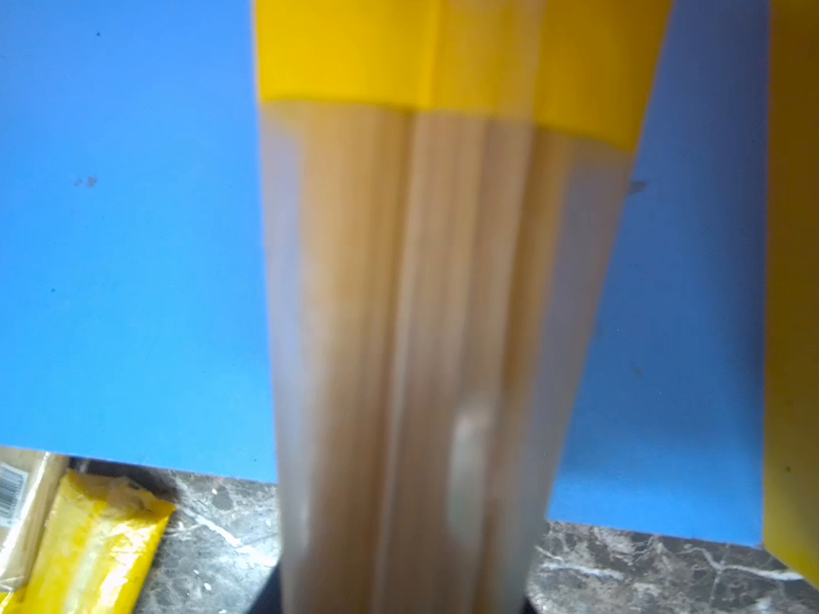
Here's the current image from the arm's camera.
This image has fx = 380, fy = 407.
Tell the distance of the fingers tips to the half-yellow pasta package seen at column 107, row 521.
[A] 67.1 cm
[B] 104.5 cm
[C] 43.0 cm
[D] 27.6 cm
D
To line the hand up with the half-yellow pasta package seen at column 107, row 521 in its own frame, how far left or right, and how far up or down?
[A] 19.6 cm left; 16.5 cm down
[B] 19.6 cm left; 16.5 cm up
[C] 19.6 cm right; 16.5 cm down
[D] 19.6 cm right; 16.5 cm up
A
